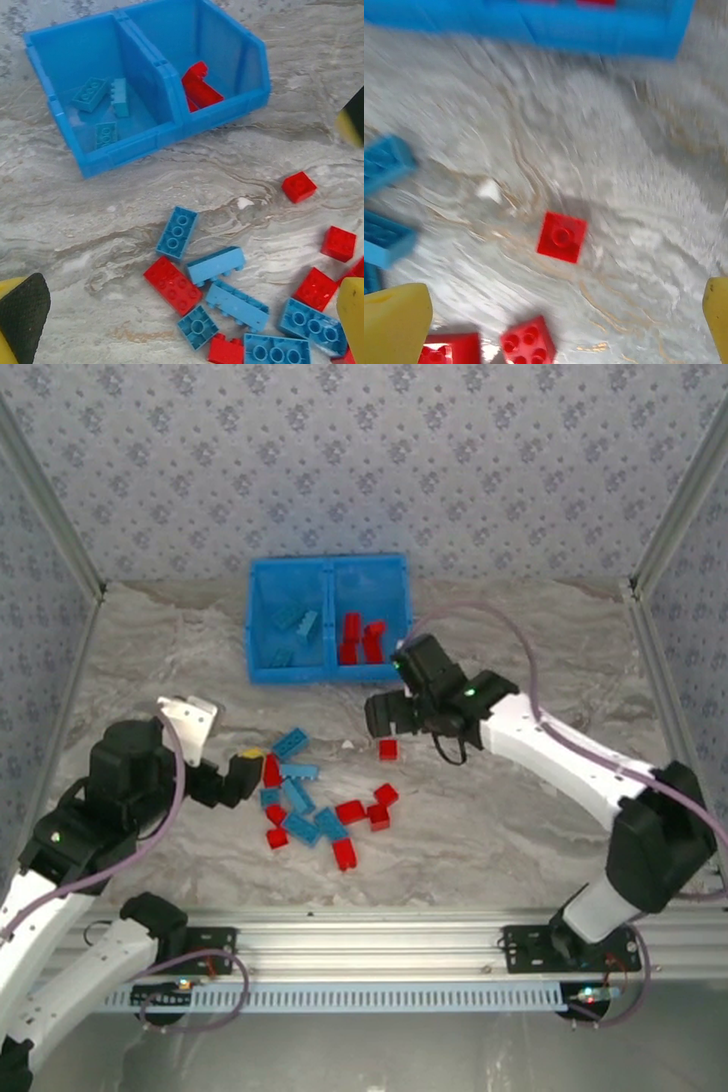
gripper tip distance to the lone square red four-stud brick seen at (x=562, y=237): 12 cm.
